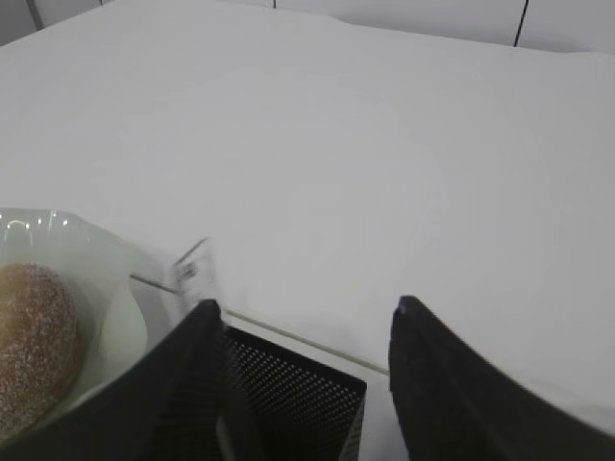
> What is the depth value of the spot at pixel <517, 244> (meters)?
The distance between the lens and the spot at pixel <517, 244> is 0.376 m.
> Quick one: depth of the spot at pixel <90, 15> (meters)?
From the lens, the spot at pixel <90, 15> is about 0.826 m away.
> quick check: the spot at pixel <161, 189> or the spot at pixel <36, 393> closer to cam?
The spot at pixel <161, 189> and the spot at pixel <36, 393> differ in depth, and the closer of them is the spot at pixel <36, 393>.
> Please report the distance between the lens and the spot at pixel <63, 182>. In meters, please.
From the viewpoint of this photo, the spot at pixel <63, 182> is 0.453 m away.
